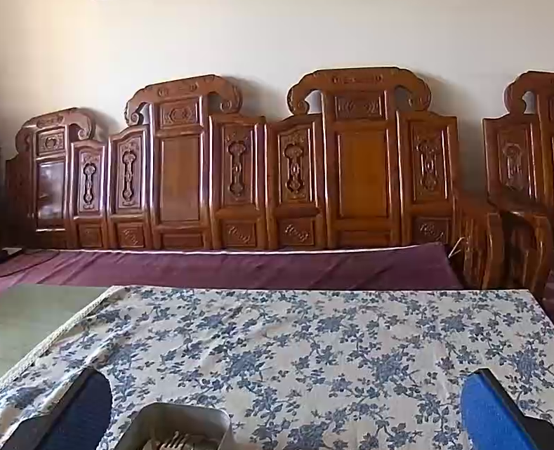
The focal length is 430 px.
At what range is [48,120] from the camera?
185.4cm

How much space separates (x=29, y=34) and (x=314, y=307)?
2.02 metres

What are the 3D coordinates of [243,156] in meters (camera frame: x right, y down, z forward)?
(-0.126, -0.263, 1.638)

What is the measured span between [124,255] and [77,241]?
35.3 cm

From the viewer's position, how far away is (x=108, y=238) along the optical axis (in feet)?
5.89

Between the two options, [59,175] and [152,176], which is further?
[59,175]

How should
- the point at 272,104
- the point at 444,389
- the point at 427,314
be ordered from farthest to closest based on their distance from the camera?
1. the point at 272,104
2. the point at 427,314
3. the point at 444,389

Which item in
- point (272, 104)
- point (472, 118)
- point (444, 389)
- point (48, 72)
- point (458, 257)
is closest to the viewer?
point (444, 389)

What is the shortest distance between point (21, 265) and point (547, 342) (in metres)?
1.90

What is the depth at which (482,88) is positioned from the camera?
1429 mm

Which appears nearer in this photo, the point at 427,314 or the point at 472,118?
the point at 427,314

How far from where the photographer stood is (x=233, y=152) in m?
1.65

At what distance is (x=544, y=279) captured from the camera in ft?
2.92

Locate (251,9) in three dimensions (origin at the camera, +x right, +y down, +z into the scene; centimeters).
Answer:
(-10.2, -85.5, 156.3)

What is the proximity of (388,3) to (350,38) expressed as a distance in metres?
0.21

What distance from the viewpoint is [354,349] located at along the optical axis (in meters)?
0.70

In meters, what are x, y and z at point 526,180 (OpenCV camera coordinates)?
(0.903, -0.174, 1.379)

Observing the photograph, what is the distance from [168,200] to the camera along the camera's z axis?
1720 mm

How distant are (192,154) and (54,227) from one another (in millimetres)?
802

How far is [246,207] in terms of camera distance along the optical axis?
1637mm

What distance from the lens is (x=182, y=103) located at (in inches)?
66.12

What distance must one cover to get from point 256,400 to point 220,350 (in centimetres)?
16.1
